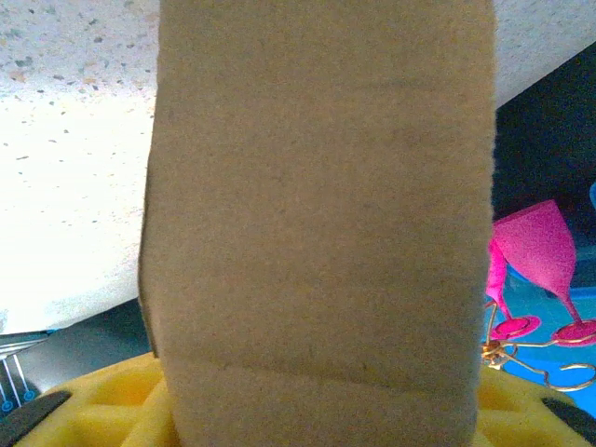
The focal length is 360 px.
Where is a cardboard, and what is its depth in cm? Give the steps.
Position in the image: (318, 230)
Edge pixels: (145, 223), (490, 223)
Size in the image = 490 - 145 = 345 px
Actual size ≈ 5.4 cm
Depth = focal length * actual size / size in the image = 360 * 5.4 / 345 = 5.6 cm
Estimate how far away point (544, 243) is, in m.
0.435
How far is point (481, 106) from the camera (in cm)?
5.2
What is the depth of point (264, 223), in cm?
5.7
